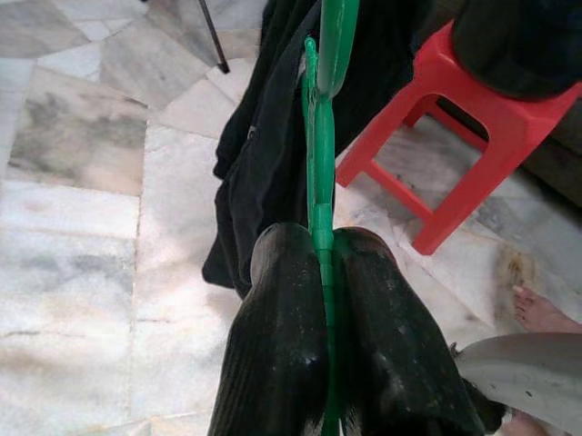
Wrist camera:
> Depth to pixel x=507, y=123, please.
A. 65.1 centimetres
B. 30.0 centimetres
A
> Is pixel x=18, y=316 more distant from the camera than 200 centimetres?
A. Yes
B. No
B
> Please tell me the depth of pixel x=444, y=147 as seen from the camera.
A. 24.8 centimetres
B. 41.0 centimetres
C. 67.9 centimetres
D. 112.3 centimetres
D
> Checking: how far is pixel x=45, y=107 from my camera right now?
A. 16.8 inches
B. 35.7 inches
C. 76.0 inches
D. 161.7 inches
B
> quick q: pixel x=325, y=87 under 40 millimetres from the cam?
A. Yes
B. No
B
